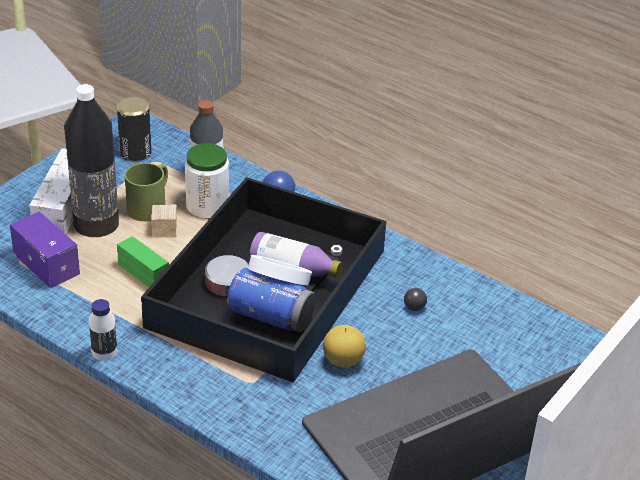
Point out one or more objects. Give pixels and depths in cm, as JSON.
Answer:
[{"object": "bottle", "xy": [102, 331], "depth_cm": 226.3}, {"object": "mug", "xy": [145, 189], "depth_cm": 256.1}]

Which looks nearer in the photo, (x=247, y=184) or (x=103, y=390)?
(x=247, y=184)

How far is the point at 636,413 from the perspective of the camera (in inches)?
80.51

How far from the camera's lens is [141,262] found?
243.5cm

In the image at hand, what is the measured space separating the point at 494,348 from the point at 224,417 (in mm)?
506

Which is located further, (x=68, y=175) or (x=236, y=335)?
(x=68, y=175)

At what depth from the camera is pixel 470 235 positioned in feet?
12.482

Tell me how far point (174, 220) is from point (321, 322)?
40.2cm

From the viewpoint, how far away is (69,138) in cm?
243.4

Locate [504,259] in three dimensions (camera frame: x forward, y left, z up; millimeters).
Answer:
(3727, -518, -55)

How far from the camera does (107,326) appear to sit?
2261 mm

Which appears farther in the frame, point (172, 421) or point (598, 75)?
point (598, 75)

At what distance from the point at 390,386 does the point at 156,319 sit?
1.413 feet

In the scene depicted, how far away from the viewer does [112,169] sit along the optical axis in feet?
8.202

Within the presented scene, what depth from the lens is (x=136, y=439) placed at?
124.11 inches

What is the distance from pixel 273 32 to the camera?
182.91 inches

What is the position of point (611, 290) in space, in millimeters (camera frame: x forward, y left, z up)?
(3641, -800, -139)

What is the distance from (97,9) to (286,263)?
2.552m
